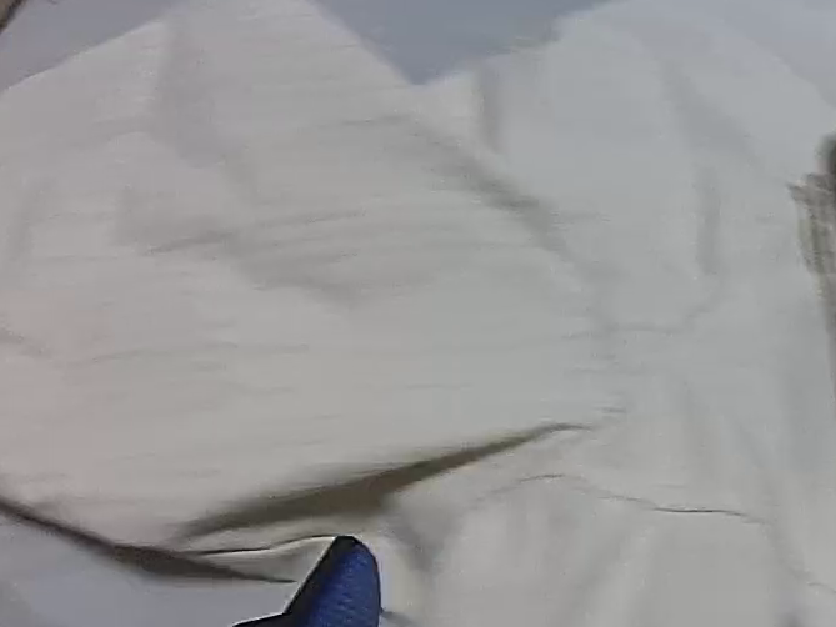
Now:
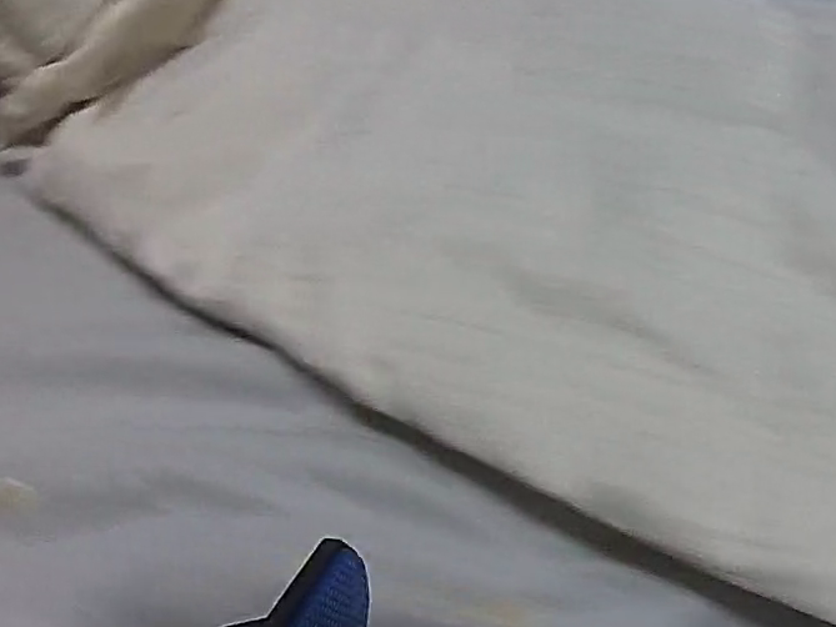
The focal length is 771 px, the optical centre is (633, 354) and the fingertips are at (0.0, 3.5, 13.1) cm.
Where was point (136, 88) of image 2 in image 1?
out of view
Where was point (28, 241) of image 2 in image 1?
out of view
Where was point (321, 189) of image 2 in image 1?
out of view
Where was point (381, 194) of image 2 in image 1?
out of view
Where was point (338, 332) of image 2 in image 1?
out of view
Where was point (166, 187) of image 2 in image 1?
out of view
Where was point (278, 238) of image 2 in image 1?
out of view
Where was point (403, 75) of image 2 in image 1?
out of view
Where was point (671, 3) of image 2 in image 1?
[94, 55]
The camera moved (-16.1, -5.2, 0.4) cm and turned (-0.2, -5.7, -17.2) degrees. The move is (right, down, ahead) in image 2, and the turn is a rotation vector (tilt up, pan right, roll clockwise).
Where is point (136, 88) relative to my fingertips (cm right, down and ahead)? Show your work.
Match in image 1: out of view, so can't triangulate
Estimated depth ≈ 21.5 cm
Right of the camera ≈ -17.2 cm
Down from the camera ≈ -9.2 cm
Offset = (right, down, depth) − fingertips = (-17.2, -9.2, 21.5) − (0.0, 3.5, 13.1) = (-17.2, -12.7, 8.4) cm
Between the fingers? no
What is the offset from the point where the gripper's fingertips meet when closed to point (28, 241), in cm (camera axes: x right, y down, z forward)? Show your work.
Match in image 1: out of view, so can't triangulate
Estimated depth ≈ 18.8 cm
Right of the camera ≈ -19.4 cm
Down from the camera ≈ -3.6 cm
Offset = (right, down, depth) − fingertips = (-19.4, -3.6, 18.8) − (0.0, 3.5, 13.1) = (-19.4, -7.1, 5.7) cm
Between the fingers? no
